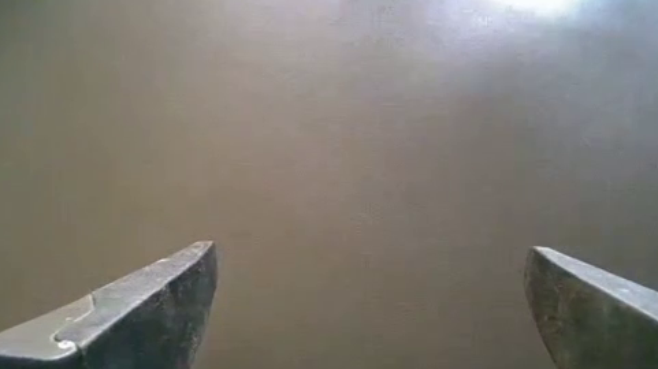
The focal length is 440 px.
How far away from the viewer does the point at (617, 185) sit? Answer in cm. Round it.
21 centimetres from the camera.
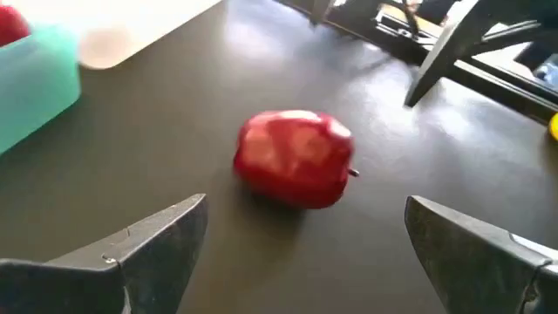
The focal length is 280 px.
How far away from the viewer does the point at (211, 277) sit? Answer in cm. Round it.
17 centimetres from the camera.
